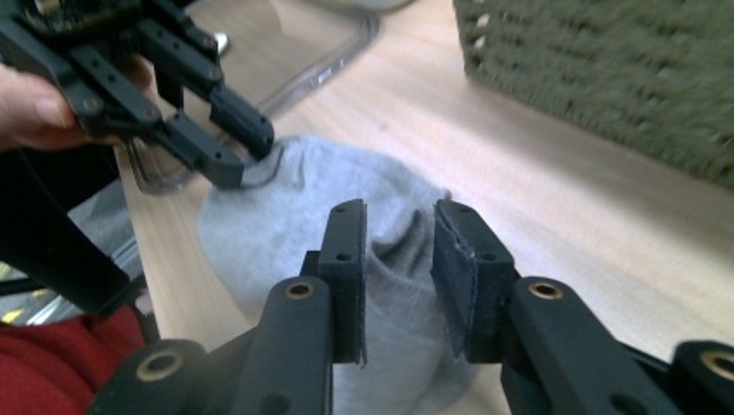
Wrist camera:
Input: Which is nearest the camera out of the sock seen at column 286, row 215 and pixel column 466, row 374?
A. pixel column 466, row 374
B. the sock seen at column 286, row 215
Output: A
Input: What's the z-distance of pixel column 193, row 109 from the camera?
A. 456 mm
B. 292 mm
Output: B
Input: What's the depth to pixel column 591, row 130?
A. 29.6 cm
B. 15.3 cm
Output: B
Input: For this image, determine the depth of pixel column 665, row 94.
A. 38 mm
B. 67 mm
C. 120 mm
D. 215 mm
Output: C
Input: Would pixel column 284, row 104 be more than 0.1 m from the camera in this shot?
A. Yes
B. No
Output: A
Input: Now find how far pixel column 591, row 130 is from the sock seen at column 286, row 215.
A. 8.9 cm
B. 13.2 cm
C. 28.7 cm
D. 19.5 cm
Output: B
